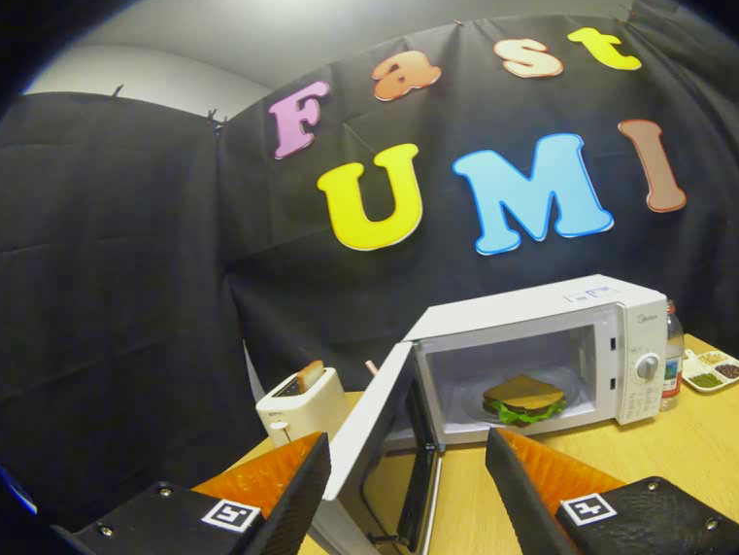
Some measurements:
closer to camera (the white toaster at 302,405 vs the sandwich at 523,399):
The sandwich
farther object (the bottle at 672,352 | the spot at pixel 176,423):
The spot at pixel 176,423
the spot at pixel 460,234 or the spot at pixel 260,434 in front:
The spot at pixel 460,234
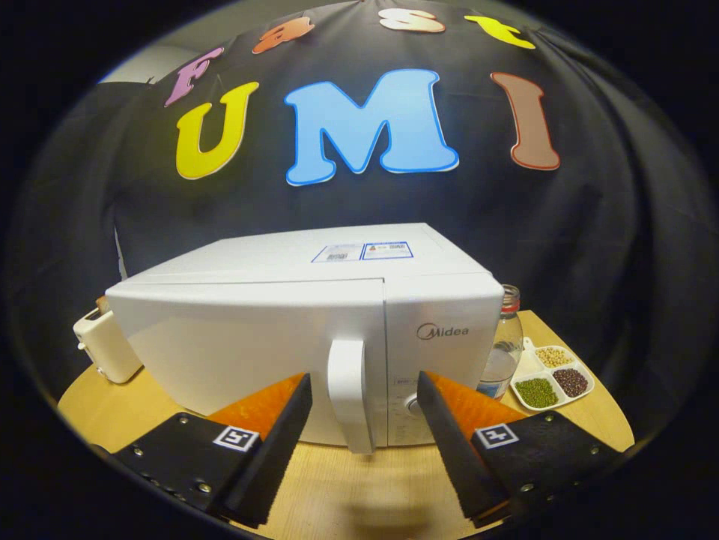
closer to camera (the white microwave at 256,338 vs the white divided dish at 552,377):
The white microwave
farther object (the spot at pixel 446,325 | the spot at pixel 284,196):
The spot at pixel 284,196
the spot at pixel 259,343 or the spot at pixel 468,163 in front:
The spot at pixel 259,343
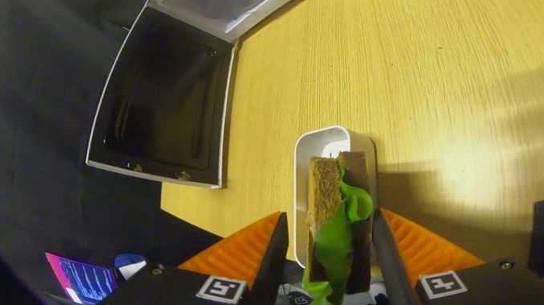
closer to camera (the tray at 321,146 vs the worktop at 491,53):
The worktop
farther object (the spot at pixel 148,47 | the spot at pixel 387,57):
The spot at pixel 148,47
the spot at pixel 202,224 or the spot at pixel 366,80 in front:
The spot at pixel 366,80
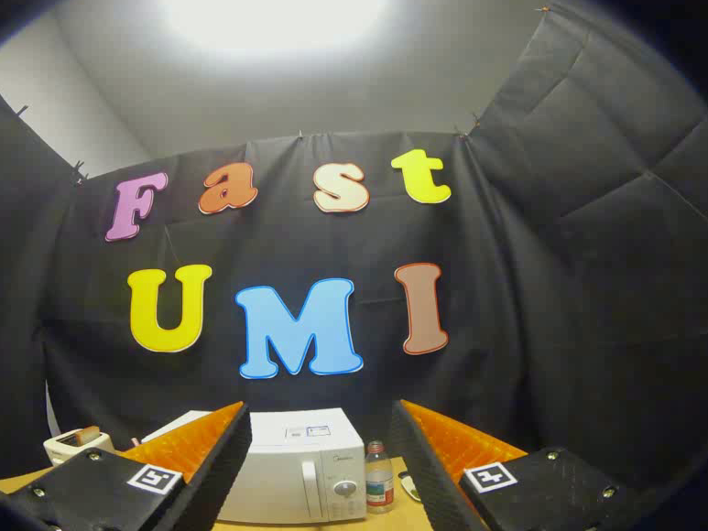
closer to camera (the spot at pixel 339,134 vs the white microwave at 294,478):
The white microwave at 294,478
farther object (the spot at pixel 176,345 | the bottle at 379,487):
The spot at pixel 176,345
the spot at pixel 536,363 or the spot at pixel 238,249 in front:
The spot at pixel 536,363
